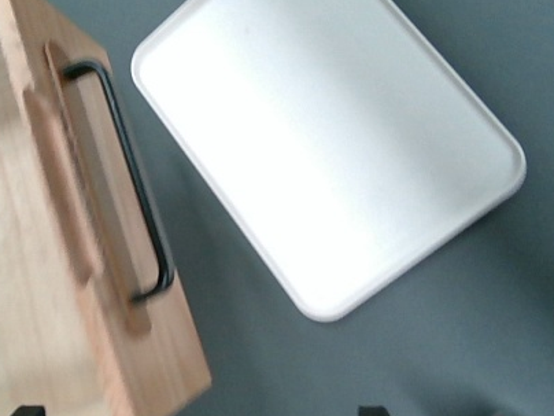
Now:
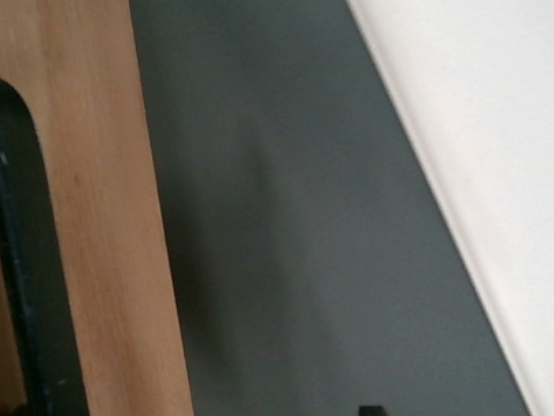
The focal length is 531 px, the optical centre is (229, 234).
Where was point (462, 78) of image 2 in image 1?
[207, 133]
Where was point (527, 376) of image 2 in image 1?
[278, 278]
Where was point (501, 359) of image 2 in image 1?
[264, 273]
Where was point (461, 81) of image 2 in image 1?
[206, 134]
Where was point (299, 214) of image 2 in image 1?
hidden
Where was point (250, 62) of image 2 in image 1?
hidden
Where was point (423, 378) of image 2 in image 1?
[229, 300]
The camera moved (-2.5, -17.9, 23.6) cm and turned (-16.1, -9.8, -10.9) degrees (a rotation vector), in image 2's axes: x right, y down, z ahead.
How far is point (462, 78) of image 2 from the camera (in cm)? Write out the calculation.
Match in image 1: (207, 133)
Lens distortion: small
Without the rotation = (207, 133) rotated by (16.1, 9.8, 10.9) degrees = (338, -30)
Parallax in x = 338 − 462 = -124 px
Pixels from centre = 338 − 229 = 109 px
Depth = (focal length × move right − pixels from centre × move ahead) ÷ parallax = (531 × (-2.5) − 109 × 23.6) ÷ (-124) = (-1327.5 − 2572.4) ÷ (-124) = -3899.9 ÷ (-124) = 31.5 cm
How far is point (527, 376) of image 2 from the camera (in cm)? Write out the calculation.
Match in image 1: (278, 278)
Lens distortion: small
Without the rotation = (278, 278) rotated by (16.1, 9.8, 10.9) degrees = (378, 145)
Parallax in y = 145 − 376 = -231 px
Pixels from centre = 145 − 234 = -89 px
Depth = (focal length × move down − pixels from centre × move ahead) ÷ parallax = (531 × (-17.9) − (-89) × 23.6) ÷ (-231) = (-9504.9 − (-2100.4)) ÷ (-231) = -7404.5 ÷ (-231) = 32.1 cm
